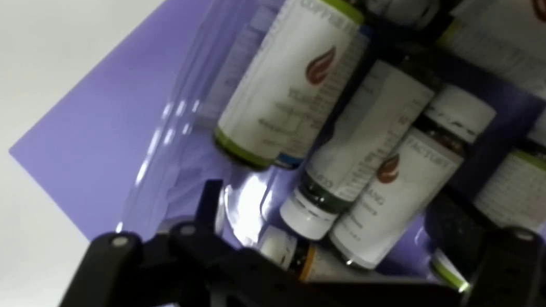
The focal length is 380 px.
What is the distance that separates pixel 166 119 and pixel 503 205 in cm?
14.1

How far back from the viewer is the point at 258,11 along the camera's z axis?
0.520ft

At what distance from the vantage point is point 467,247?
13.4 centimetres

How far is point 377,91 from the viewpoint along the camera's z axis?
0.448 ft

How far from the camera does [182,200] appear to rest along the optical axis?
0.186 meters

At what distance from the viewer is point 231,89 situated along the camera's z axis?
162 mm

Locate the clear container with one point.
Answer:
(144, 167)

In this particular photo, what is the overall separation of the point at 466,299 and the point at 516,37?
0.081 meters

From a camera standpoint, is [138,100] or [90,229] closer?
[138,100]

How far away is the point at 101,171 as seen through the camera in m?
0.184

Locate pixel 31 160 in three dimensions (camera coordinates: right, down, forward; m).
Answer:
(-0.121, 0.003, 0.186)

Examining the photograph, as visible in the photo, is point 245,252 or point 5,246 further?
point 5,246

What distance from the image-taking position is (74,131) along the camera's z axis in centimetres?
18.0

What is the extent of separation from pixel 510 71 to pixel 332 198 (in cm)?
7.3

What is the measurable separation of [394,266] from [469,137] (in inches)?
2.72

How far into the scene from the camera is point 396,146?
14.3 centimetres

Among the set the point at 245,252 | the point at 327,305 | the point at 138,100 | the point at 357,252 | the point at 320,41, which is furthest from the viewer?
the point at 138,100

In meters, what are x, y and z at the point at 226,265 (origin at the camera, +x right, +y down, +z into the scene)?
(-0.011, 0.027, 0.091)

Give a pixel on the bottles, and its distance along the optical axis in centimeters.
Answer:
[285,82], 12.7 centimeters
